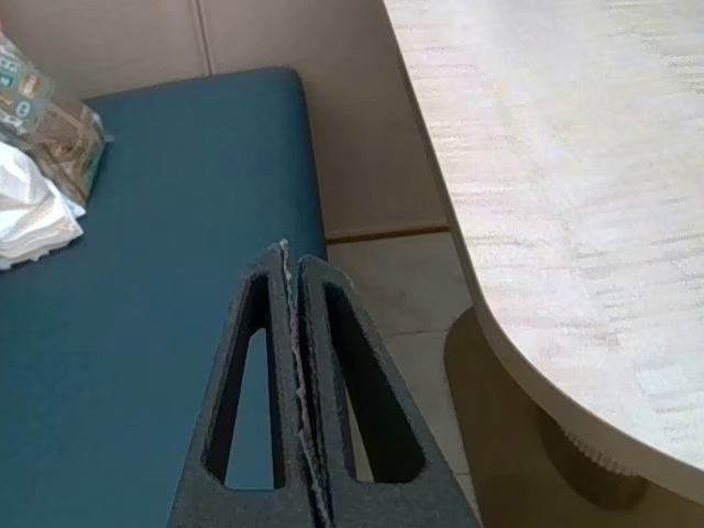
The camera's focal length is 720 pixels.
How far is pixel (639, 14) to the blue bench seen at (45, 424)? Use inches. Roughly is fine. 29 in
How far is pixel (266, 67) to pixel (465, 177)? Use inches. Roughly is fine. 45 in
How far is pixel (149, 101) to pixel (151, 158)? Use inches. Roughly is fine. 10 in
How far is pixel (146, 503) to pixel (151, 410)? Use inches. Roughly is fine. 5 in
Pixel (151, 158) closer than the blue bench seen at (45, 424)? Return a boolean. false
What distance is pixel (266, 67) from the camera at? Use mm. 1549 mm
